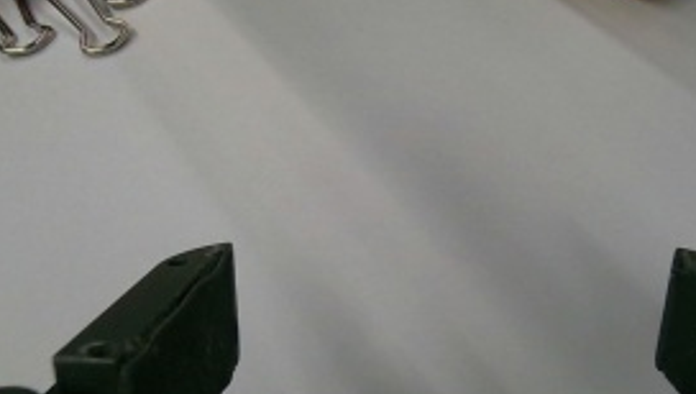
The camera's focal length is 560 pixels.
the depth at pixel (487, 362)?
5.4 inches
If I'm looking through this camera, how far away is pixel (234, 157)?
7.2 inches
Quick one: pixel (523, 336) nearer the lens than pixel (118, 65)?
yep
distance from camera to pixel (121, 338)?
2.6 inches
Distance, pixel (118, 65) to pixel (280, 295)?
4.6 inches
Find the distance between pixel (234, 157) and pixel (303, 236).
1.5 inches
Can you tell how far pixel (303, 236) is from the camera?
6.5 inches
